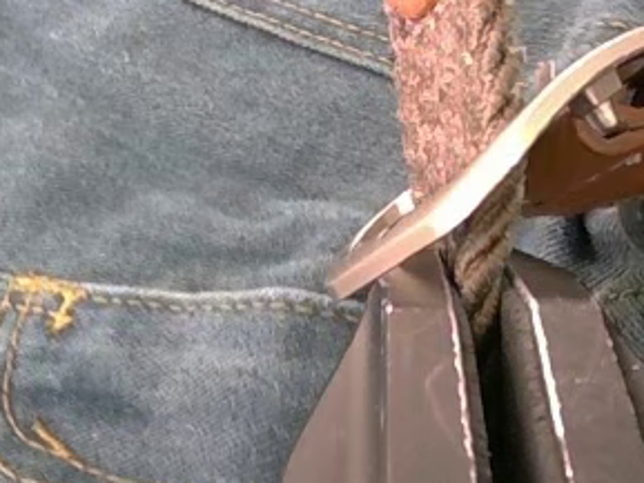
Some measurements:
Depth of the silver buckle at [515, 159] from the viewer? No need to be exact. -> Approx. 84 mm.
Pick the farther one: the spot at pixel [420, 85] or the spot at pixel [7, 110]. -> The spot at pixel [7, 110].
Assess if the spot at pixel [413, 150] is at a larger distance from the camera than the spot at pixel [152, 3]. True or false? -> False.
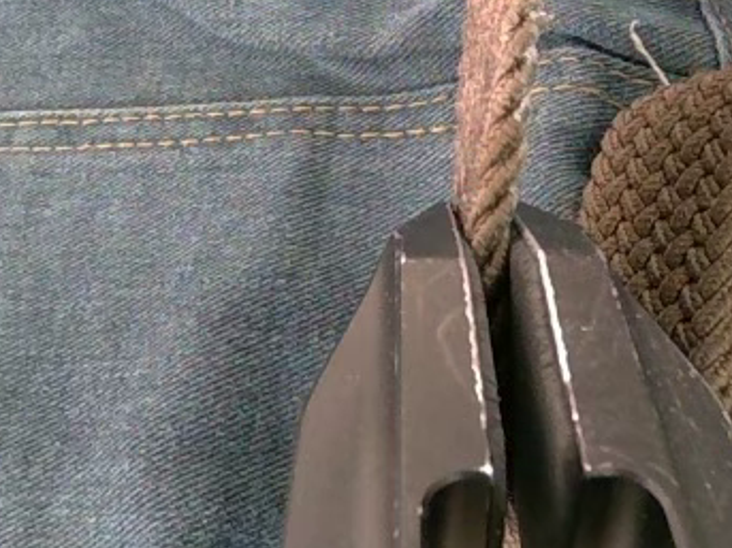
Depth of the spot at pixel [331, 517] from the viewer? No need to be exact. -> Approx. 62 mm.
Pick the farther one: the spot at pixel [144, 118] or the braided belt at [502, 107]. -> The spot at pixel [144, 118].
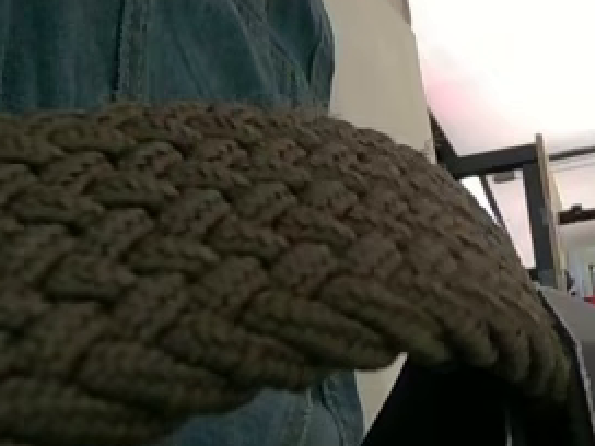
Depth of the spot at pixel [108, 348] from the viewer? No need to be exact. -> Approx. 56 mm.
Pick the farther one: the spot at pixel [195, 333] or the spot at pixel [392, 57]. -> The spot at pixel [392, 57].
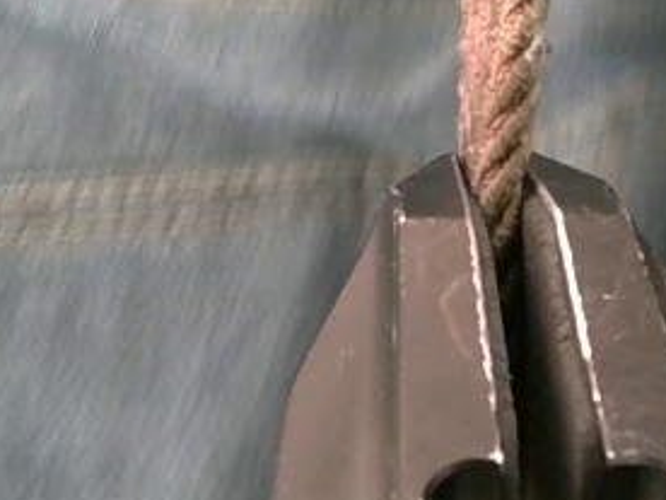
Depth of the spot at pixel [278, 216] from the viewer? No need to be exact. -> Approx. 158 mm.
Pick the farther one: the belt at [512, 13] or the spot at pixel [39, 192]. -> The spot at pixel [39, 192].
